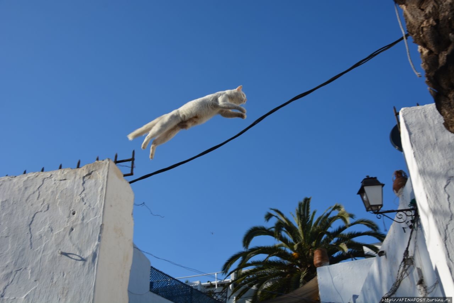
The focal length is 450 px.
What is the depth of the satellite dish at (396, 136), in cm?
624.2
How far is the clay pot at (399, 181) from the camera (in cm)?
647.3
